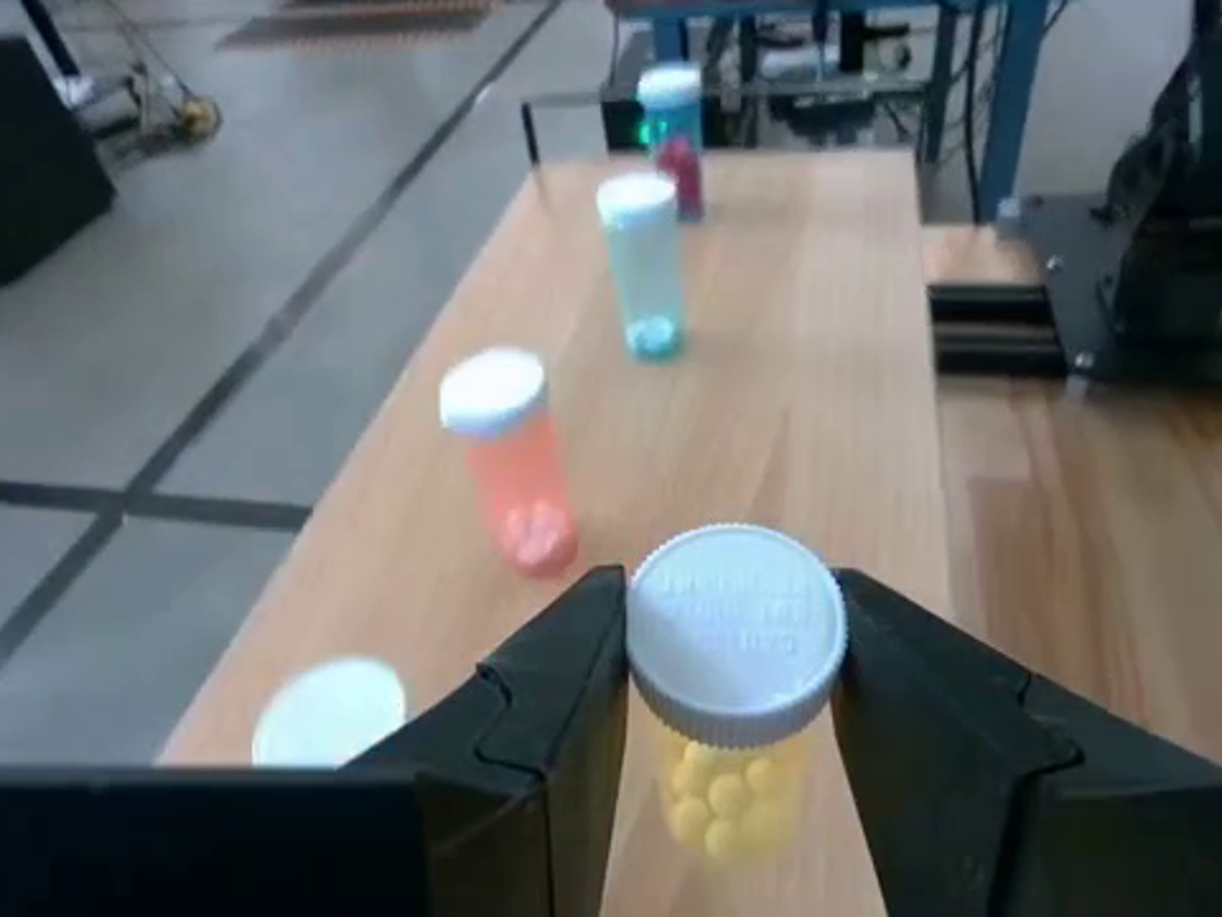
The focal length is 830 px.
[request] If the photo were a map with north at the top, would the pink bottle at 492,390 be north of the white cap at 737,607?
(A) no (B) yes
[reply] B
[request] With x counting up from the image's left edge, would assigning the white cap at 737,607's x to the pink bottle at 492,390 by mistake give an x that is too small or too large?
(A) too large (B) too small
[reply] A
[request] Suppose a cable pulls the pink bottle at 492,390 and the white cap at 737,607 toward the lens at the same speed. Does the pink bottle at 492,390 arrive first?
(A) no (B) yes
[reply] A
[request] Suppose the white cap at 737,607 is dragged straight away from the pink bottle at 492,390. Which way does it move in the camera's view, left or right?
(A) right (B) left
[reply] A
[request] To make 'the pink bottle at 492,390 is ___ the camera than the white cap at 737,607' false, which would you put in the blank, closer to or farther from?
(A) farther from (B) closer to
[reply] B
